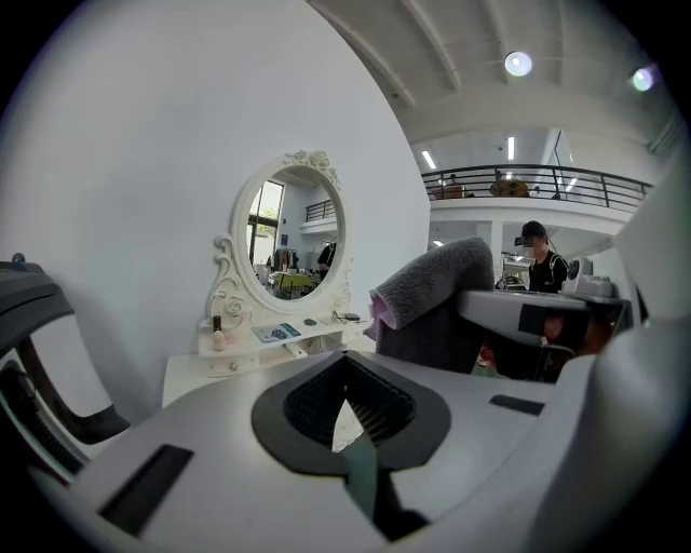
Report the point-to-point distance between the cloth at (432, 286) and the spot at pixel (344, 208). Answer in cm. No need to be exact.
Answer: 73
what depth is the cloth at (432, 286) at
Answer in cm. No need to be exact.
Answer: 13
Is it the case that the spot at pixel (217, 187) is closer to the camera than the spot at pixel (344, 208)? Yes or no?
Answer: yes
